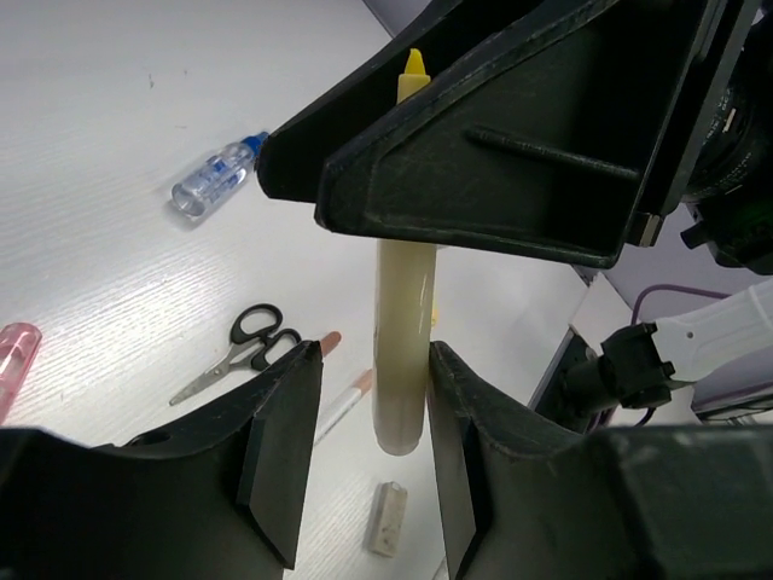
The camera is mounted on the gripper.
how far the pink marker at x=19, y=337 from gripper fingers
Report lengths in centimeters. Round it. Answer: The pink marker at x=19, y=337 is located 26 centimetres from the end effector's fingertips.
